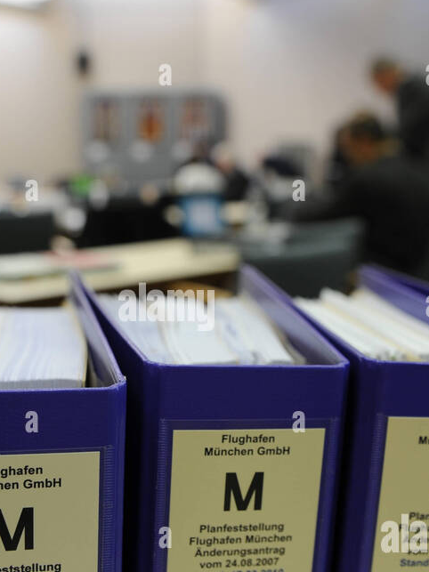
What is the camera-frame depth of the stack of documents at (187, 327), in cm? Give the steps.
Edges: (95, 296), (303, 360)
Physical size across the line of sight ≈ 20.2 cm
Size in pixels = √((303 - 95)² + (360 - 296)²) = 218 px
Focal length ≈ 710 px
Depth = focal length · physical size / size in pixels = 710 · 20.2 / 218 = 65.8 cm
